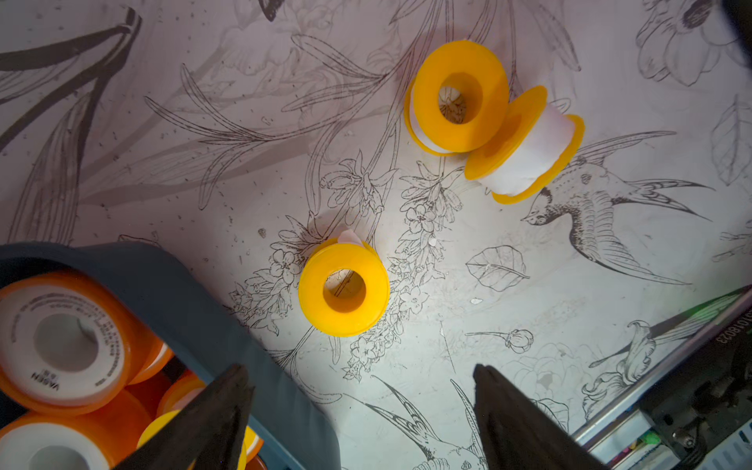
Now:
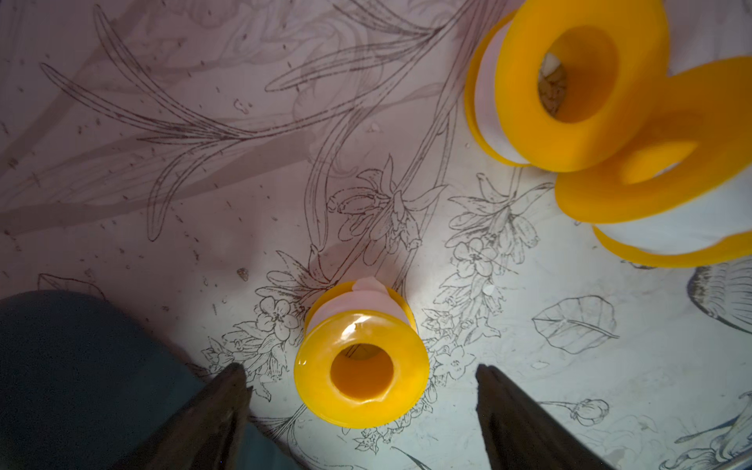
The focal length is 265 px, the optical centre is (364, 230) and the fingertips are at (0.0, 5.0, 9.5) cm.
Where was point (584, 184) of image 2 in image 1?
[473, 159]
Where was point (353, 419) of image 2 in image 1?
[339, 327]
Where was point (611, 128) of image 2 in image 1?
[483, 126]
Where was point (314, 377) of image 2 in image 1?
[312, 297]
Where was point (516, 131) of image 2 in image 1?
[428, 128]
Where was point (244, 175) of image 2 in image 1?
[266, 164]
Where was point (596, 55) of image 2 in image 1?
[472, 88]
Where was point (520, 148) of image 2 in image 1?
[432, 138]
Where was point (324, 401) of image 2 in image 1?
[319, 314]
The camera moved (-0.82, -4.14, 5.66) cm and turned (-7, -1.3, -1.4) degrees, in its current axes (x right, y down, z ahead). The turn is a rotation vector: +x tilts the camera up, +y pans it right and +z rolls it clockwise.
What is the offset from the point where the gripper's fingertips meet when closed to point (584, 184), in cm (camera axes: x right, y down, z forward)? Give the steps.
In image 1: (473, 159)
Lens distortion: small
Without the rotation = (473, 159) rotated by (7, 1.3, 1.4) degrees = (487, 125)
Parallax in x = 487 - 584 = -97 px
Pixels from centre = 487 - 364 = 123 px
Depth = (focal length * move right - pixels from centre * move ahead) / parallax = (265 * (-0.82) - 123 * 5.66) / (-97) = (-217.3 - 696.18) / (-97) = -913.48 / (-97) = 9.4 cm
Right of the camera ≈ 7.9 cm
Down from the camera ≈ -1.5 cm
From the fingertips = (right, down, depth) - fingertips = (7.9, -1.5, 9.4) - (0.0, 5.0, 9.5) = (7.9, -6.5, -0.1) cm
Would closing now pinch that exact spot? no
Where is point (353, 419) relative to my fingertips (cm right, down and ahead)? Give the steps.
In image 1: (339, 327)
Lens distortion: small
Without the rotation = (339, 327) rotated by (7, 1.3, 1.4) degrees = (344, 291)
Parallax in y = 291 - 419 = -128 px
Pixels from centre = 291 - 230 = 61 px
Depth = (focal length * move down - pixels from centre * move ahead) / parallax = (265 * (-4.14) - 61 * 5.66) / (-128) = (-1097.1 - 345.26) / (-128) = -1442.36 / (-128) = 11.3 cm
Right of the camera ≈ -0.4 cm
Down from the camera ≈ 7.6 cm
From the fingertips = (right, down, depth) - fingertips = (-0.4, 7.6, 11.3) - (0.0, 5.0, 9.5) = (-0.4, 2.6, 1.8) cm
Would closing now pinch that exact spot? no
